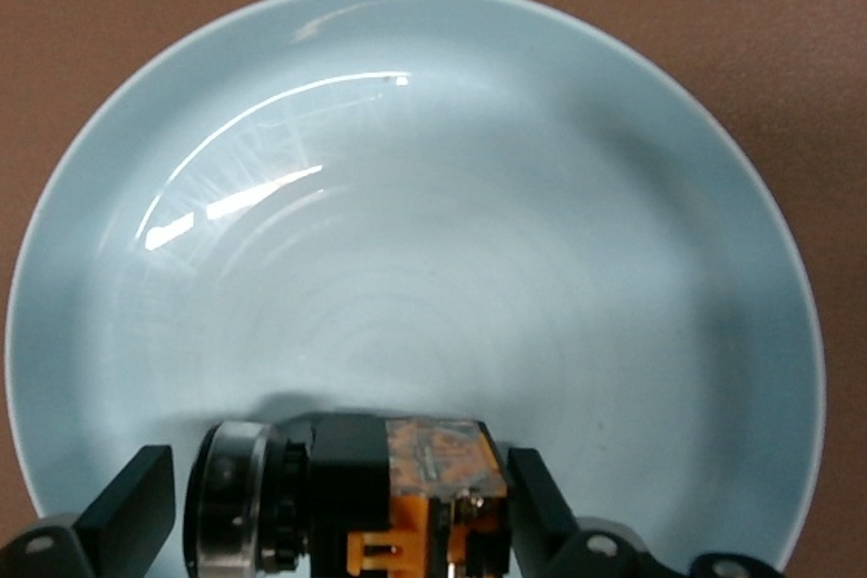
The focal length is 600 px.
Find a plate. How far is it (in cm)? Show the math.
Pixel: (377, 195)
Opposite edges: (30, 229), (810, 297)
Size in pixels = sqrt((810 - 30)^2 + (297 - 229)^2) = 783 px
True size: about 17.1 cm
Distance from the camera = focal length * true size / size in pixels = 600 * 17.1 / 783 = 13.1 cm
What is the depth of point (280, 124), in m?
0.14
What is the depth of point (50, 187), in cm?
13.9
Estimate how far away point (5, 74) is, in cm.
15.9
